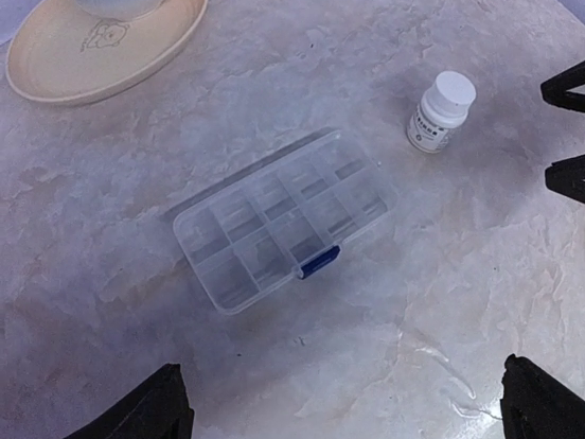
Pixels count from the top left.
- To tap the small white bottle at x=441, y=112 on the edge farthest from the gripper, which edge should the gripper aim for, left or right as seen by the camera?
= right
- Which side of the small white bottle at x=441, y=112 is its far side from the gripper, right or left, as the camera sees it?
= right
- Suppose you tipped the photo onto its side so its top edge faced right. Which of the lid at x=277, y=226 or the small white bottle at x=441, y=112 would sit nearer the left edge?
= the lid
